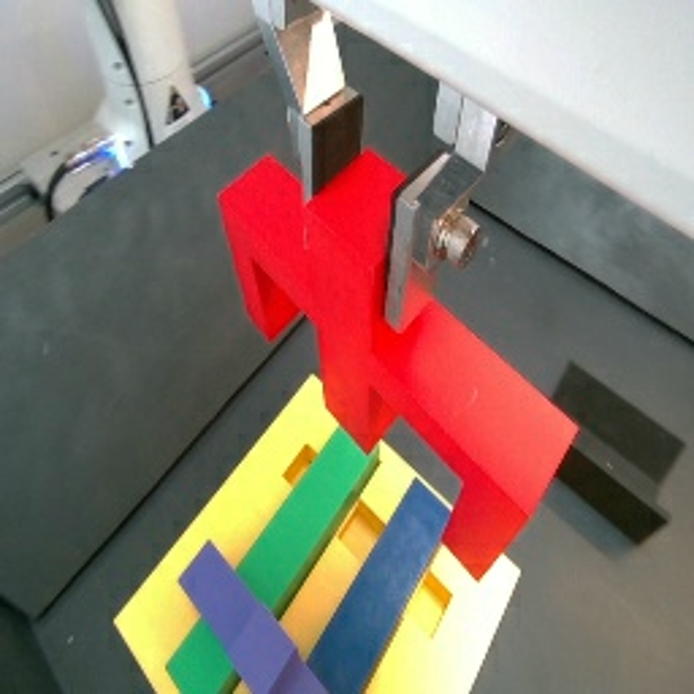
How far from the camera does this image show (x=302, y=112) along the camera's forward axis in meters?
0.135

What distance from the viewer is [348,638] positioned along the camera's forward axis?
29.7cm

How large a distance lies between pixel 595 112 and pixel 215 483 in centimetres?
43.0

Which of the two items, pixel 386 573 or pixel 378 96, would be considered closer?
pixel 386 573

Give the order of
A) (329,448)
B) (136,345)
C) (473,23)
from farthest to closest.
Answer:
(136,345), (329,448), (473,23)

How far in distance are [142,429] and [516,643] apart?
0.379 m

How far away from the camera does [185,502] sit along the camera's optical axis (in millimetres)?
427

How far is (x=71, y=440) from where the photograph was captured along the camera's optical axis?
387mm

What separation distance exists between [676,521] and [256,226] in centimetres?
46.2

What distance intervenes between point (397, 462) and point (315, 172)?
0.280 m

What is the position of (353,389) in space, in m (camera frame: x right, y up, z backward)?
(0.007, -0.013, -0.190)

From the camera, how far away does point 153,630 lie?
0.324 metres

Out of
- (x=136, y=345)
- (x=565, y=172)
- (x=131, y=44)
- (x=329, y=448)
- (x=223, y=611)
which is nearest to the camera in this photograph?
(x=223, y=611)

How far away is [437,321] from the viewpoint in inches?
6.54

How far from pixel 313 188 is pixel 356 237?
2.2 centimetres

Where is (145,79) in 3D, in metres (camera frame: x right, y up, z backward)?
(-0.241, 0.252, -0.524)

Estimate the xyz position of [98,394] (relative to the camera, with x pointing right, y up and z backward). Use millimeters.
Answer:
(-227, -32, -399)

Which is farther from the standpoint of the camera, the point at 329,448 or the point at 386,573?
the point at 329,448

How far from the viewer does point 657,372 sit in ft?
1.626

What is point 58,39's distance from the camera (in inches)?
26.91

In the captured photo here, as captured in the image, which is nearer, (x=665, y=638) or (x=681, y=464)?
(x=665, y=638)

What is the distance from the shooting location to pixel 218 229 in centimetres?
46.5

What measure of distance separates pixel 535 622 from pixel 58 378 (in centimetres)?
45.9
